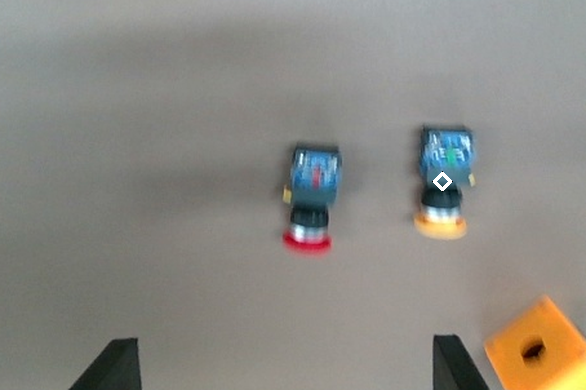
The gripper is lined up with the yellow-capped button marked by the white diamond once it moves 10.0 centimeters right and 2.4 centimeters up.
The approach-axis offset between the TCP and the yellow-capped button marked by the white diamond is 19.6 centimeters.
